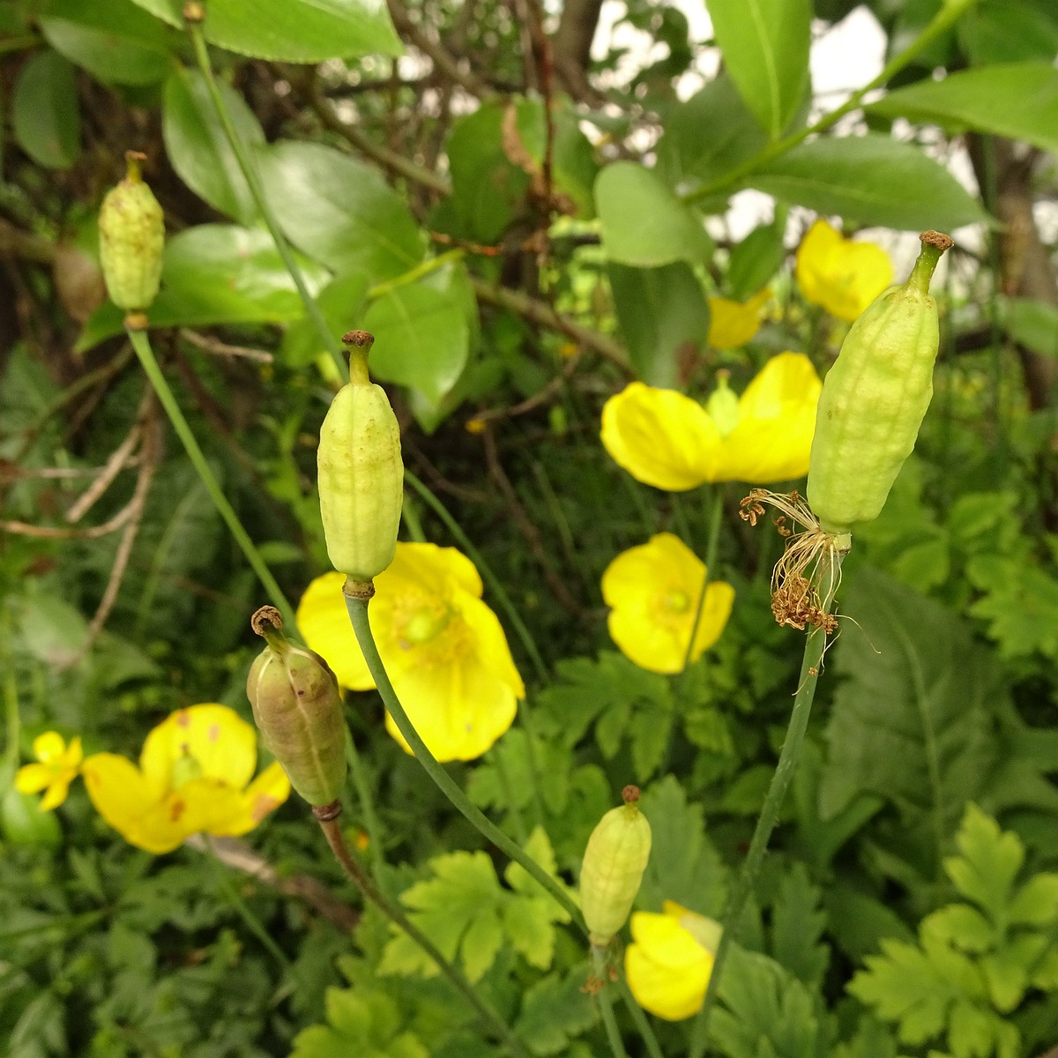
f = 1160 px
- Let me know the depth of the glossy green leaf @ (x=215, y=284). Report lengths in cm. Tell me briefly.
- Roughly 26.4 centimetres from the viewpoint.
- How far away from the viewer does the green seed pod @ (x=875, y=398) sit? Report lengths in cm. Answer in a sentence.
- Its depth is about 15.4 centimetres.
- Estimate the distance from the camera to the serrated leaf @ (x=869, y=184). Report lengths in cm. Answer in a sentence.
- That's 24.6 centimetres.
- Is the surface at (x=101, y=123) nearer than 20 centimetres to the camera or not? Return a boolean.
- false
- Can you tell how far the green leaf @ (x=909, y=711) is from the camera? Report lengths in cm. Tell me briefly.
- 35.2 centimetres from the camera.
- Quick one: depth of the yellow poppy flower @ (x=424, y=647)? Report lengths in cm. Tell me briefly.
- 24.8 centimetres.
